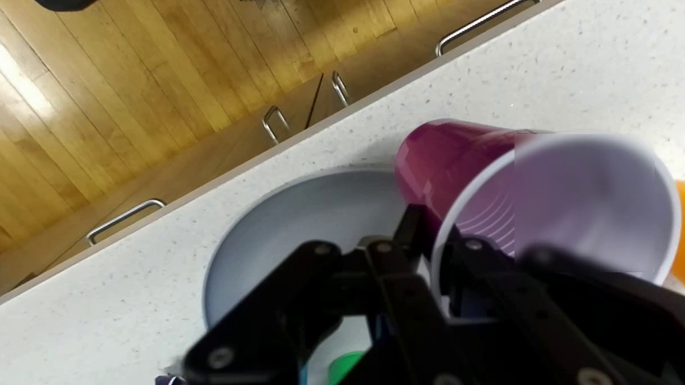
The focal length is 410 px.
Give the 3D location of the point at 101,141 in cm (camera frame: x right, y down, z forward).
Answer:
(-69.6, -14.8, 118.6)

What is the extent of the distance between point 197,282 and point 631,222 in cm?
31.0

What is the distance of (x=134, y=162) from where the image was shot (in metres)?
1.209

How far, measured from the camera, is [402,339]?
8.1cm

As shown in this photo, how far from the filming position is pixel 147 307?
360 millimetres

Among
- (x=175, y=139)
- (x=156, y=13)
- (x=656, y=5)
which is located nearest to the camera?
(x=656, y=5)

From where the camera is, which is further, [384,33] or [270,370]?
[384,33]

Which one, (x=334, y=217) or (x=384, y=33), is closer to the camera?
(x=334, y=217)

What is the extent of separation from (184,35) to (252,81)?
20.4 centimetres

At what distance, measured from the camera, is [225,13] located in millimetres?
1049

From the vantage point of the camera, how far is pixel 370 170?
296 mm

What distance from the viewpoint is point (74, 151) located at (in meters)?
1.199

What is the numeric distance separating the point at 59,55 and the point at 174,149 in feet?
1.224

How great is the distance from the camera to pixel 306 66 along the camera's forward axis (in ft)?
3.607

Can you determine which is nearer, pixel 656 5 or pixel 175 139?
pixel 656 5

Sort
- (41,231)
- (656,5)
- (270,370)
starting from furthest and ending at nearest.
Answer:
(41,231), (656,5), (270,370)

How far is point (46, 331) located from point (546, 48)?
468 mm

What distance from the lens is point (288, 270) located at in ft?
0.377

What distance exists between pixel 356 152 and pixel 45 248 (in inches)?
43.68

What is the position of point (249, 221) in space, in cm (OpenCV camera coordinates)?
(-7.1, 2.2, 31.4)

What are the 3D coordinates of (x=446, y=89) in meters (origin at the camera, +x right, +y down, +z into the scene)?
(0.073, -0.073, 0.286)

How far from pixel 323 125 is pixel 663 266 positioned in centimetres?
22.0

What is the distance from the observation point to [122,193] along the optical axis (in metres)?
1.162
